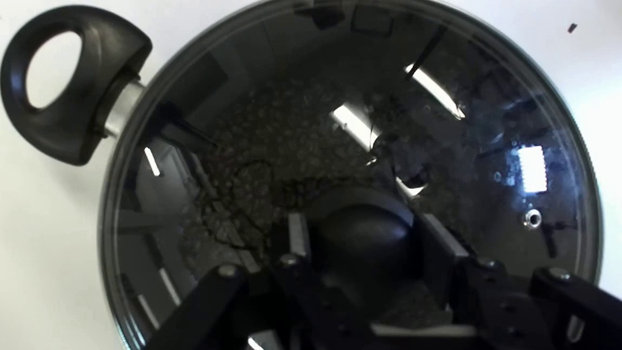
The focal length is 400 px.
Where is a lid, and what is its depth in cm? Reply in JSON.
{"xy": [340, 93], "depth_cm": 21.8}
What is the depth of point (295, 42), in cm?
21.8
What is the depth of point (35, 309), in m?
0.314
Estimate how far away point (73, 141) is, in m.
0.222
